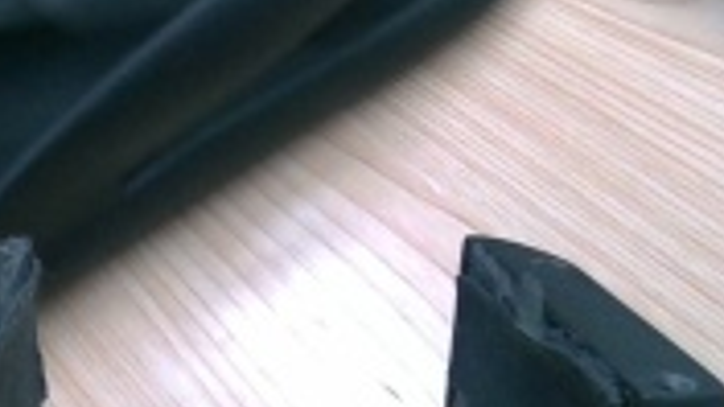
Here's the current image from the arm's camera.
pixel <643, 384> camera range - 77mm
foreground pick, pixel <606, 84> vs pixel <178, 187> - pixel <178, 187>
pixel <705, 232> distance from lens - 230mm
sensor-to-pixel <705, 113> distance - 250mm
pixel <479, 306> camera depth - 100mm
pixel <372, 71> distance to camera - 246mm
